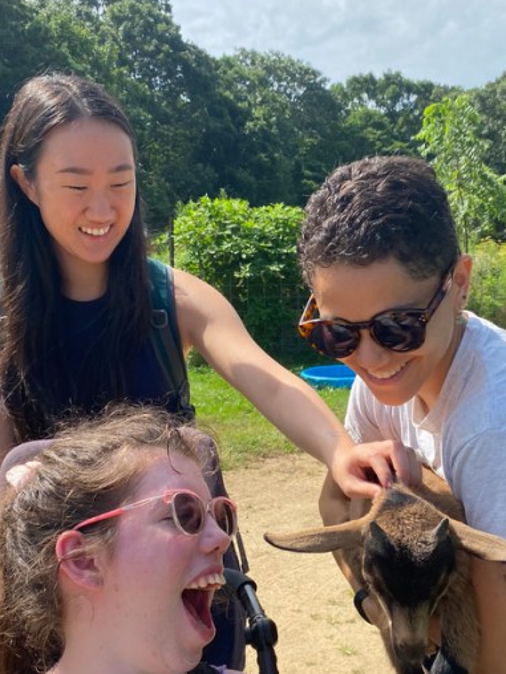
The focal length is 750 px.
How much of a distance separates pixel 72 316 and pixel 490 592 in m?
1.49

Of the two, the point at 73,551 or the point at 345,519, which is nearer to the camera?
the point at 73,551

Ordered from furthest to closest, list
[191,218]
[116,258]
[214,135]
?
[214,135], [191,218], [116,258]

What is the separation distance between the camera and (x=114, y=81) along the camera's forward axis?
44.8 metres

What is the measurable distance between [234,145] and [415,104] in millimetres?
29111

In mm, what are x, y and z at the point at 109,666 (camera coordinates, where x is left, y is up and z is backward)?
(316, -724, -1592)

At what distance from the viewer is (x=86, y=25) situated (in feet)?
182

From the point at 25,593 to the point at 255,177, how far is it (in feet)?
166

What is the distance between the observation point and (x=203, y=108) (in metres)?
53.0

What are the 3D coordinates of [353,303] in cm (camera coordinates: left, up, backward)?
(-24, 8, -177)

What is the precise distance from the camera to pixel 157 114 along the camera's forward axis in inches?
1947

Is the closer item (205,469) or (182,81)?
(205,469)

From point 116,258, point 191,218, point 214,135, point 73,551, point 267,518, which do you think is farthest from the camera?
point 214,135

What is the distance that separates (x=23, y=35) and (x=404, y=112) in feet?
134

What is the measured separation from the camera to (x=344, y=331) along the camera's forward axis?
1.82 m

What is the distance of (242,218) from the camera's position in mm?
12742

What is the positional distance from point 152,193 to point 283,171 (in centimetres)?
1270

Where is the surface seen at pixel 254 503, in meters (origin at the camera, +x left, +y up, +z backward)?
(-0.01, -1.42, -6.26)

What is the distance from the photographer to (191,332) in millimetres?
2500

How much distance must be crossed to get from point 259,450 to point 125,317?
5508 millimetres

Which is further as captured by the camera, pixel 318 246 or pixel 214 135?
pixel 214 135

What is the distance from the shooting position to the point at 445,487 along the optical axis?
200 centimetres

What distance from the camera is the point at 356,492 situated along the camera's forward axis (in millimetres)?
1995
